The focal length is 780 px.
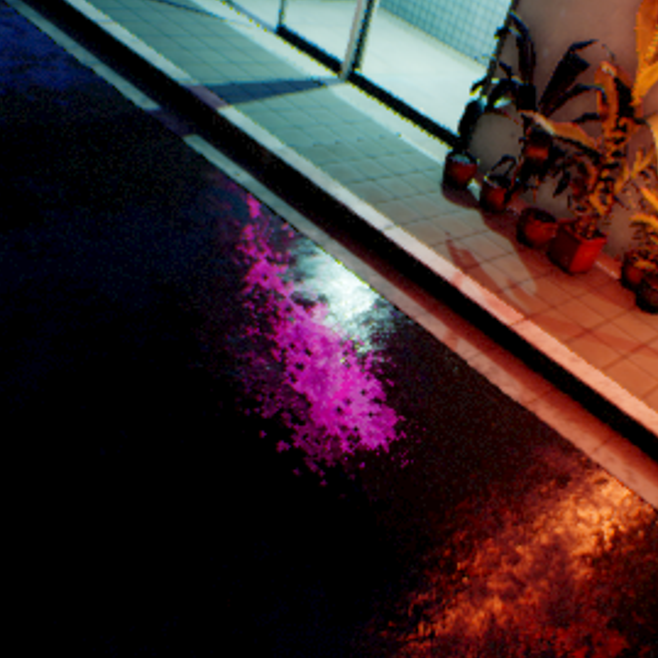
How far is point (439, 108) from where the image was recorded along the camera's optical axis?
9.13 meters

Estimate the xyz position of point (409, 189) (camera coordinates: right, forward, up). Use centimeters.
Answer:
(76, 710, 122)

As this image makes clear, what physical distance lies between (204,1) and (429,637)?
8655mm

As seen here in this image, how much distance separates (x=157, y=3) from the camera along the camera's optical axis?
9.51 m

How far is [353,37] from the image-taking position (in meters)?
8.76

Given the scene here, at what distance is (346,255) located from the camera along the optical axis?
6271mm

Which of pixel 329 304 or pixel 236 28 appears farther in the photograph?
pixel 236 28

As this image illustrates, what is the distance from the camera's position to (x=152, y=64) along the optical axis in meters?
7.96

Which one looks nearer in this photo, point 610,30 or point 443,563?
point 443,563

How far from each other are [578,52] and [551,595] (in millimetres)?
4866

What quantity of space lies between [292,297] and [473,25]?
7.08 meters

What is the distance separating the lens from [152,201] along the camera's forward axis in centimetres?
627

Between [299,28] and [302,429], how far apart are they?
23.4 feet

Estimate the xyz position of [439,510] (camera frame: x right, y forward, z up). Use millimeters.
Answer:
(623, 4231, -1014)

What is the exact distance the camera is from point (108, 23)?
857 cm

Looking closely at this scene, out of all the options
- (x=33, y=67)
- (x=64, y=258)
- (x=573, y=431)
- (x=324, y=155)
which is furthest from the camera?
(x=33, y=67)

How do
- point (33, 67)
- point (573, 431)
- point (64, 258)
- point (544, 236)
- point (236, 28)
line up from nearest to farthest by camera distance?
1. point (573, 431)
2. point (64, 258)
3. point (544, 236)
4. point (33, 67)
5. point (236, 28)

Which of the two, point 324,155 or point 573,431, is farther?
point 324,155

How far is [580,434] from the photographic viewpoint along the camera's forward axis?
5051 millimetres

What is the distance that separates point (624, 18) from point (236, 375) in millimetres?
4424

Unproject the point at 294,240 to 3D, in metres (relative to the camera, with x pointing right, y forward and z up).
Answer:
(-0.23, 6.30, 0.66)

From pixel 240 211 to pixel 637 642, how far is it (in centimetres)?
434

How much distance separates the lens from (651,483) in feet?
15.7
